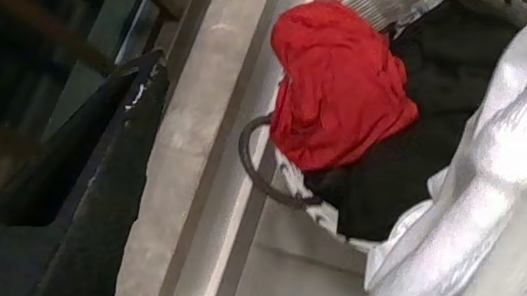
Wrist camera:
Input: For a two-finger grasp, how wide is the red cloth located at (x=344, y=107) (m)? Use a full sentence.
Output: The red cloth located at (x=344, y=107) measures 0.167 meters across.
